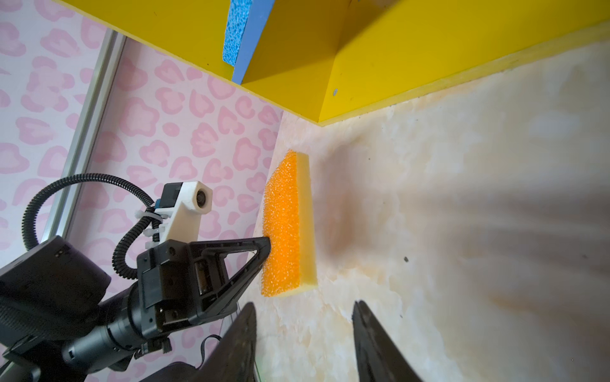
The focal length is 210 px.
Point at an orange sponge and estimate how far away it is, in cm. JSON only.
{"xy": [289, 276], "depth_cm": 16.2}
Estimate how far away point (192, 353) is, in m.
0.58
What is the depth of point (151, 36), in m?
0.23
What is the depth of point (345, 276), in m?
0.21
